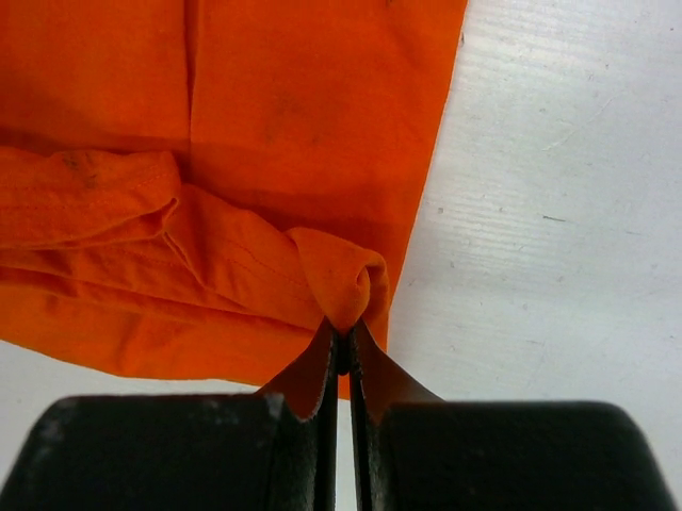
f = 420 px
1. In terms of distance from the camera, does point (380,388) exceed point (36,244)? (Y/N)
N
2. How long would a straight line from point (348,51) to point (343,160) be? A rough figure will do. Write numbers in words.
four centimetres
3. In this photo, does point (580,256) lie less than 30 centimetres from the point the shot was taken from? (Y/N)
Y
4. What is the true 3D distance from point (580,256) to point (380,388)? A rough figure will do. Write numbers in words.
fourteen centimetres
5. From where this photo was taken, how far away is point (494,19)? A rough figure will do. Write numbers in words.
fifteen centimetres
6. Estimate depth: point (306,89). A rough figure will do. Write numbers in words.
fifteen centimetres
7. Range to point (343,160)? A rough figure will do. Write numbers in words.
sixteen centimetres
